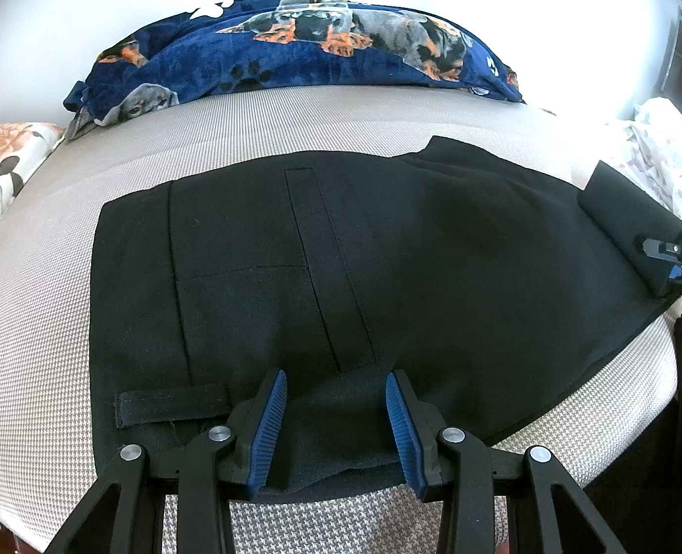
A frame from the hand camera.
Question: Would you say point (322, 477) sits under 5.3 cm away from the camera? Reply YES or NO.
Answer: NO.

